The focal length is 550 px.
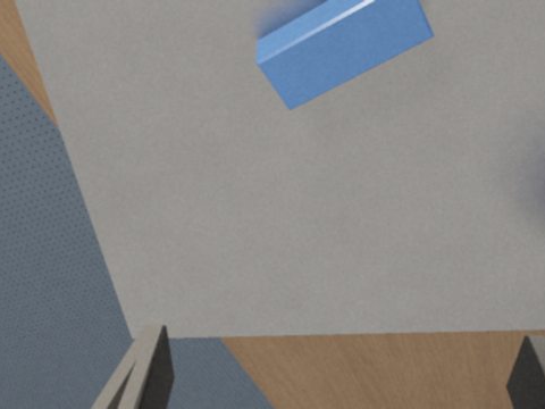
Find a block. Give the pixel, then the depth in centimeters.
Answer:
[337,44], 27.2 centimeters

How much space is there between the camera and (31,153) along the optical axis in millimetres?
1494

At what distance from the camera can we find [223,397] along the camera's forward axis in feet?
7.666

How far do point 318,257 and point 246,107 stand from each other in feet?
0.462

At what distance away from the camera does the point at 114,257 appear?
41.8cm

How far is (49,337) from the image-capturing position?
2053mm

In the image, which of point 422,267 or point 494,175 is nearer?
point 494,175

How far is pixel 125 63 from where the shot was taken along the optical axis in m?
0.311

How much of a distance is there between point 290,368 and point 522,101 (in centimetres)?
32.4

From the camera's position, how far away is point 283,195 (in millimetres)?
375

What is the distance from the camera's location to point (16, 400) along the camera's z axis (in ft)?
7.716

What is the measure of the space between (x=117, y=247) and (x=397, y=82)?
0.234 m

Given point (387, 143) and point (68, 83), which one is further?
point (387, 143)

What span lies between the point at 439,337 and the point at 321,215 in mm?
190

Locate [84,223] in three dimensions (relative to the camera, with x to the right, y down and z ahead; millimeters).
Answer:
(-556, 56, 1662)

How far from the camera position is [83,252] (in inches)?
68.81

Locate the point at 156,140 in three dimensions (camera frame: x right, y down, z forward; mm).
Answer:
(-72, -40, 346)
